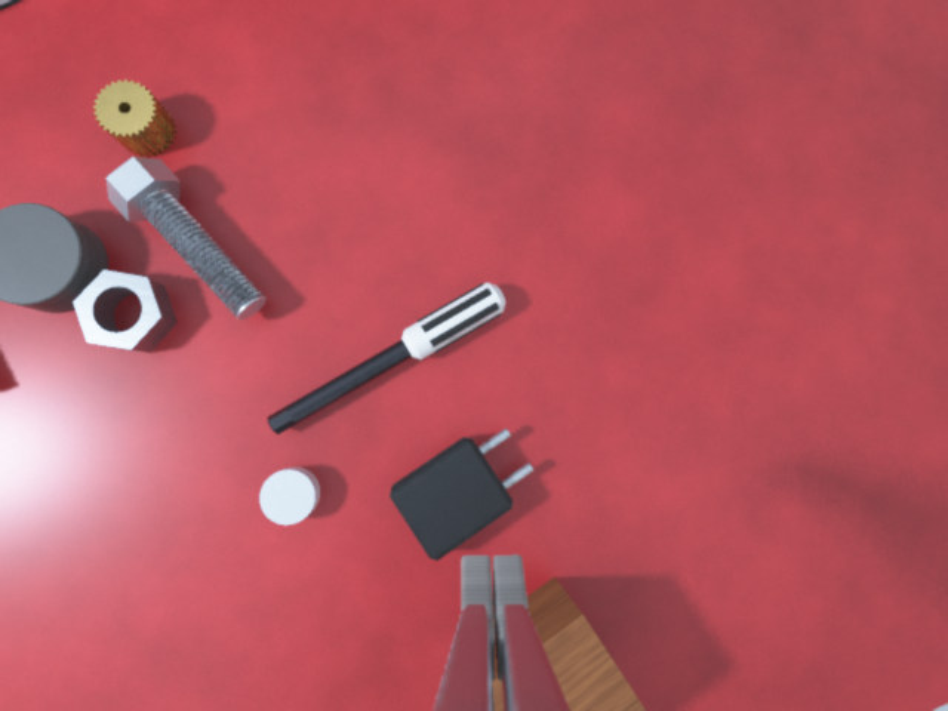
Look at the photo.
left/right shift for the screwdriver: Left 1.2in.
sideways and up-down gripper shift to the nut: Left 6.5in / up 0.9in.
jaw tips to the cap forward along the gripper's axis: 4.0in.
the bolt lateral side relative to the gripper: Left.
